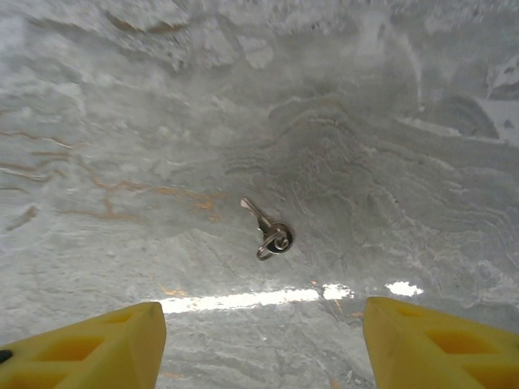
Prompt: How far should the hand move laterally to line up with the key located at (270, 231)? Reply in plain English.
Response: Taken left-right from the claw, the key located at (270, 231) is located 4 mm to the right.

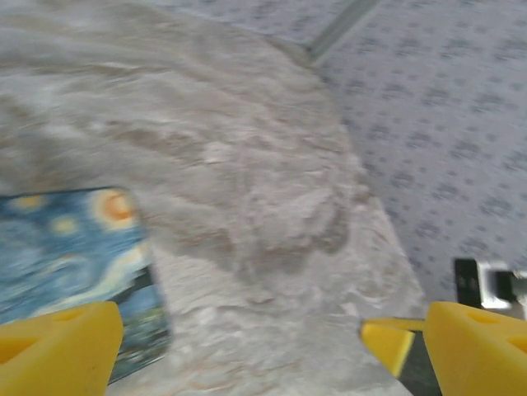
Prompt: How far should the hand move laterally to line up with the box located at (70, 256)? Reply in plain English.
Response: Taken left-right from the claw, the box located at (70, 256) is located 130 mm to the left.

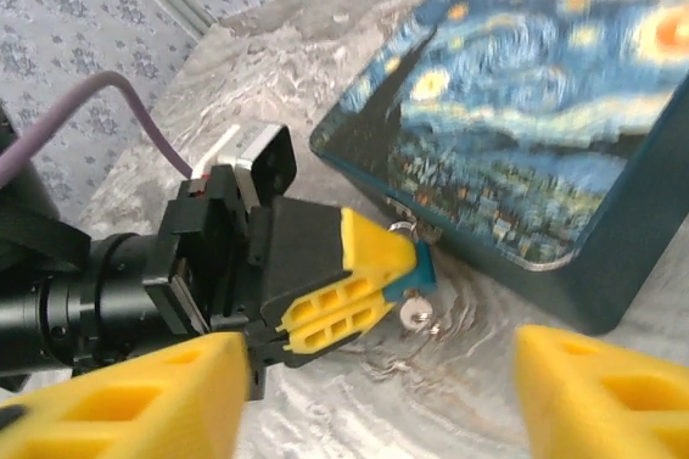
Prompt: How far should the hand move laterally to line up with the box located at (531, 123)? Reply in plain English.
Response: Taken left-right from the claw, the box is located 64 mm to the right.

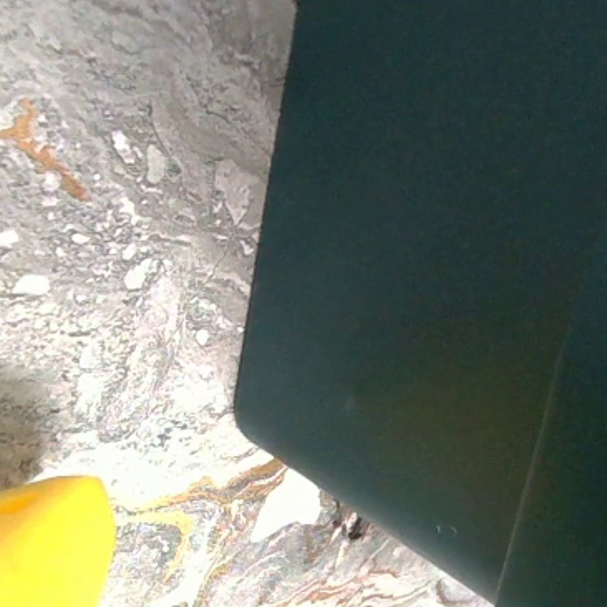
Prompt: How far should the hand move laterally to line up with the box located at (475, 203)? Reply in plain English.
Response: Taken left-right from the claw, the box located at (475, 203) is located 10 mm to the right.

